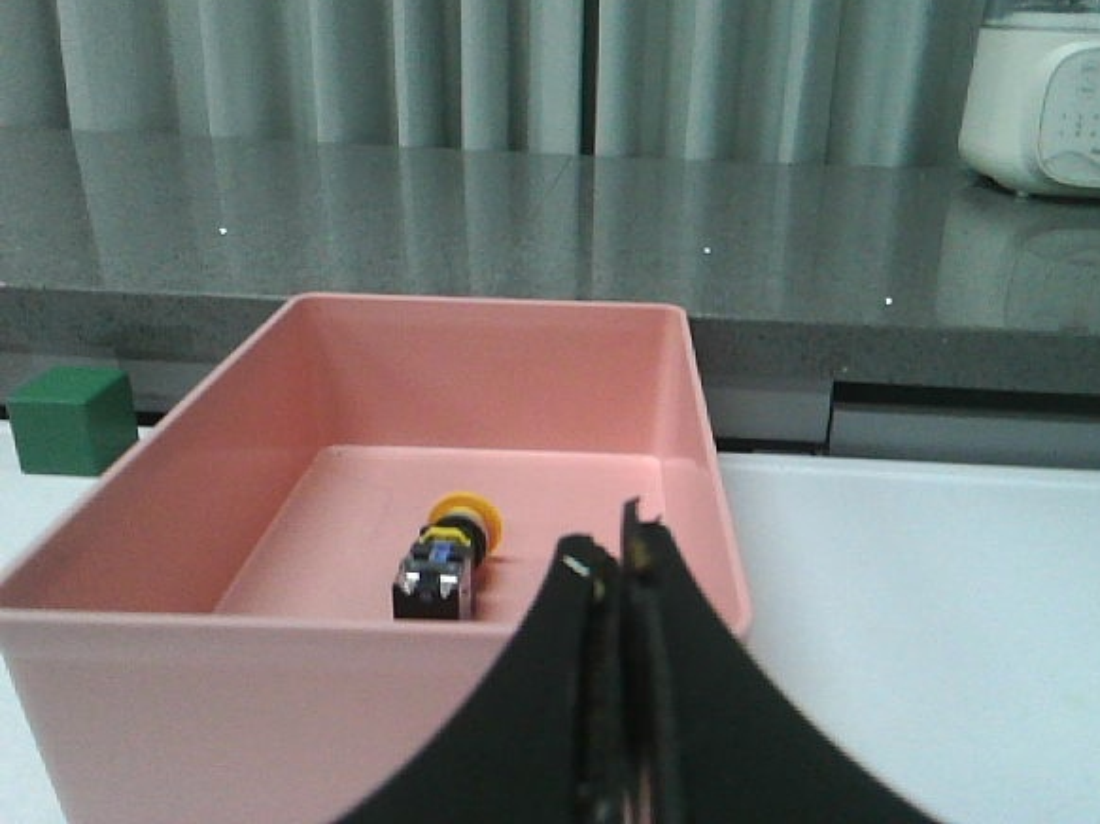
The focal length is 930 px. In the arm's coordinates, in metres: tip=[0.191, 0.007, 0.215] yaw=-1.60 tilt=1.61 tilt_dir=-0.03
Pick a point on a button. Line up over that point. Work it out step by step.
Button: at (448, 558)
Spot straight below the gripper: below the image
Offset right in the image ≈ -0.073 m
Offset up in the image ≈ 0.268 m
Image right, in the arm's axes = (cos(yaw), sin(yaw)) = (cos(-1.60), sin(-1.60)) = (-0.029, -1.000)
Image up, in the arm's axes = (-sin(yaw), cos(yaw)) = (1.000, -0.029)
Move = offset right × image right + offset up × image up = -0.073 × (-0.029, -1.000) + 0.268 × (1.000, -0.029) = (0.270, 0.065) m
New position = tip + move = (0.191, 0.007) + (0.270, 0.065) = (0.461, 0.072) m
Distance to move = √(0.270² + 0.065²) = 0.278 m
Lined up already (within 0.02 m)? 0.278 ≥ 0.02, so no
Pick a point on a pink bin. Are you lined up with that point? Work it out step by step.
Pink bin: at (343, 675)
Spot straight below the gripper: below the image
Offset right in the image ≈ -0.082 m
Offset up in the image ≈ 0.141 m
Image right, in the arm's axes = (cos(yaw), sin(yaw)) = (cos(-1.60), sin(-1.60)) = (-0.029, -1.000)
Image up, in the arm's axes = (-sin(yaw), cos(yaw)) = (1.000, -0.029)
Move = offset right × image right + offset up × image up = -0.082 × (-0.029, -1.000) + 0.141 × (1.000, -0.029) = (0.143, 0.078) m
New position = tip + move = (0.191, 0.007) + (0.143, 0.078) = (0.334, 0.085) m
Distance to move = √(0.143² + 0.078²) = 0.163 m
Lined up (within 0.02 m)? 0.163 ≥ 0.02, so no
